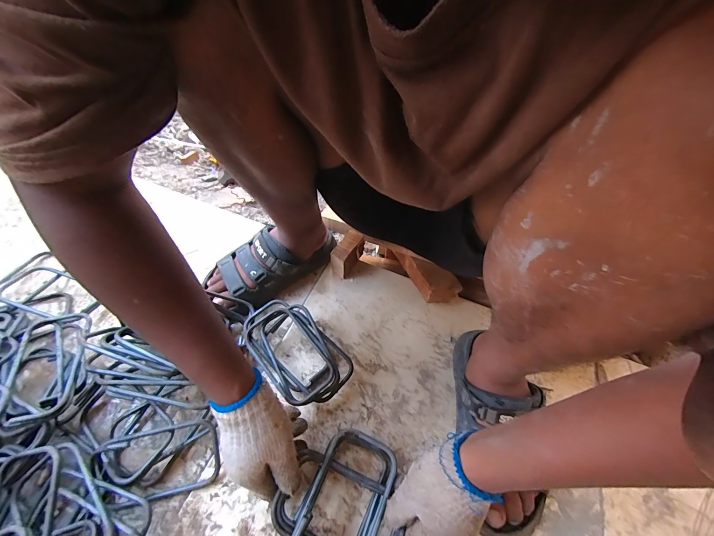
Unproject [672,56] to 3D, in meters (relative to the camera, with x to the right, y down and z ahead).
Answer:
(0.106, -0.071, 0.103)

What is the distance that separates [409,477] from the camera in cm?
30.5

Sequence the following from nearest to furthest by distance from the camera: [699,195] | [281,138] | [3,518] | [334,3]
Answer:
[699,195] < [334,3] < [281,138] < [3,518]

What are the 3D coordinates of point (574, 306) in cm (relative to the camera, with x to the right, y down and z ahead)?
(13.3, 2.4, 18.8)

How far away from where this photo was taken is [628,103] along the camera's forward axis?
0.385 ft

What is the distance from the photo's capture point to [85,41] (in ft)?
0.502

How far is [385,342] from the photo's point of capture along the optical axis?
52.0 cm

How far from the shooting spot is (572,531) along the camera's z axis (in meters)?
0.388

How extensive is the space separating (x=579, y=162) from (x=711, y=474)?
0.649 feet

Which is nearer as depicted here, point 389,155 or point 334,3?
point 334,3

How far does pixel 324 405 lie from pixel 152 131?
397mm

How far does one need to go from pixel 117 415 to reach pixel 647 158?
23.87 inches

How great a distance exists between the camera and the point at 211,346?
293 millimetres

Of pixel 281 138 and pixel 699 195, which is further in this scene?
pixel 281 138

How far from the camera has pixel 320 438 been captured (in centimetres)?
43.1

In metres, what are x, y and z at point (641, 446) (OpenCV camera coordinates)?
(0.179, 0.112, 0.194)

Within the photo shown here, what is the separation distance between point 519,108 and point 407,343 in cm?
41.8

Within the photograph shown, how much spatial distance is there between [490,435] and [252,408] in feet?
0.732

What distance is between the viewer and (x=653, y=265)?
0.130 meters

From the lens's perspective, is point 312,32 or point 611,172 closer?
point 611,172

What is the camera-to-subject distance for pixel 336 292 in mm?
573

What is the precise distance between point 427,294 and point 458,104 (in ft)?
1.308

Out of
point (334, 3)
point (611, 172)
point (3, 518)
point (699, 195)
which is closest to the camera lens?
point (699, 195)
